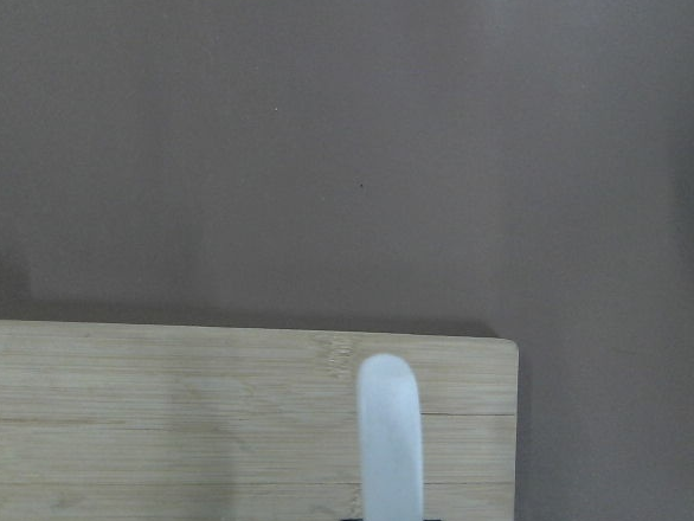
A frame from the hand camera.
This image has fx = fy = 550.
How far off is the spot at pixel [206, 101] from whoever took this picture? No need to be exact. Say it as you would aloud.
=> Two hundred fifty-five millimetres.
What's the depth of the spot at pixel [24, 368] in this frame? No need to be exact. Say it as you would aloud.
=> Two hundred twenty-four millimetres.
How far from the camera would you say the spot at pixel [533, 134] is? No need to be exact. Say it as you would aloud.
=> Two hundred seventy-nine millimetres.
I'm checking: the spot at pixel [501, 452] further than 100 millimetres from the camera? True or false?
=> True.
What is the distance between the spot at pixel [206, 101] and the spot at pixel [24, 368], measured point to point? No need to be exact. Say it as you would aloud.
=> One hundred thirty-eight millimetres.
